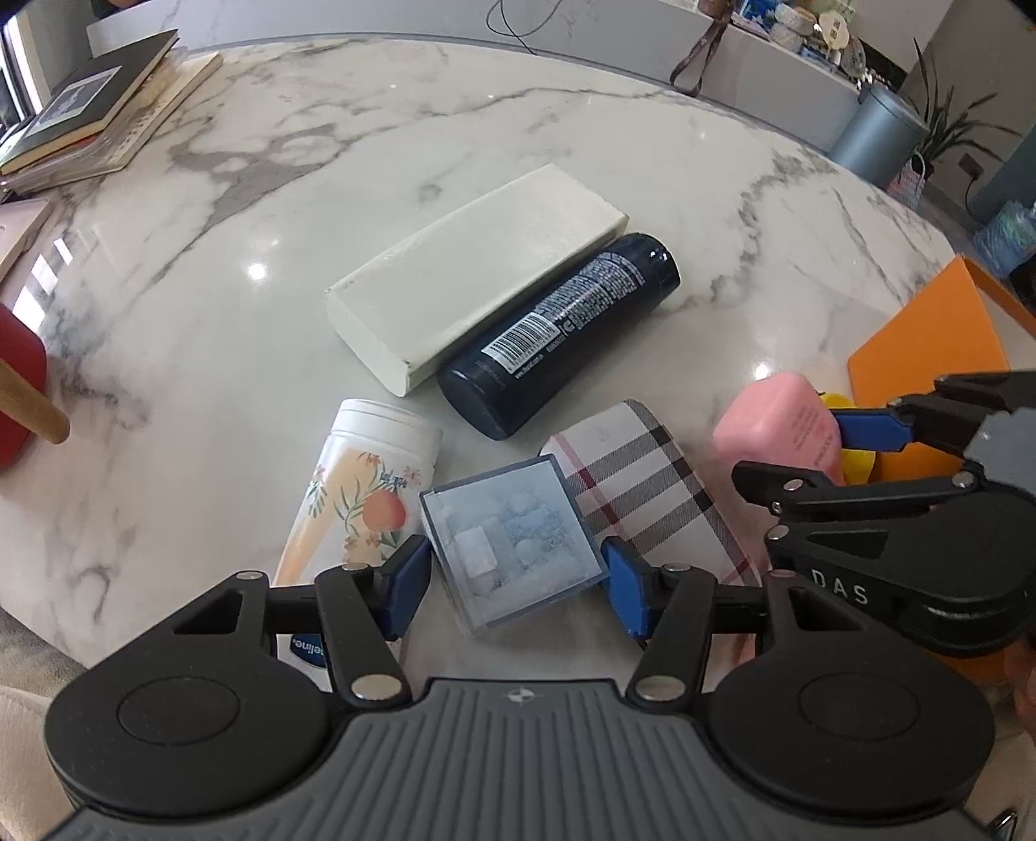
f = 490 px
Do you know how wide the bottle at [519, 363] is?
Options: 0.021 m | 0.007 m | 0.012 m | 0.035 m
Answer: 0.035 m
